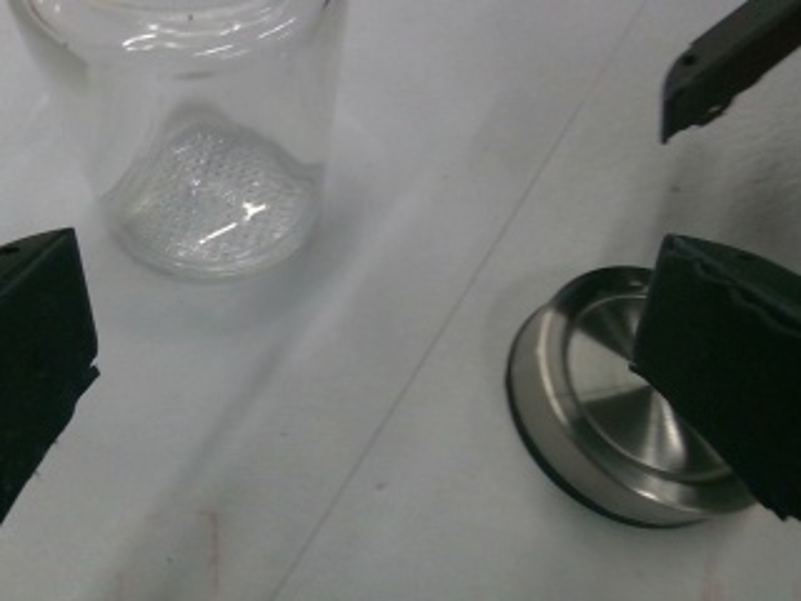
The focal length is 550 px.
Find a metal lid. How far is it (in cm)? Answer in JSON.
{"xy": [624, 457], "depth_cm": 13.6}
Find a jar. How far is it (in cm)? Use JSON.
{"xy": [191, 81], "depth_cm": 21.5}
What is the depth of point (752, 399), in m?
0.06
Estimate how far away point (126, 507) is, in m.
0.14
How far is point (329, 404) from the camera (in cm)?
15.5
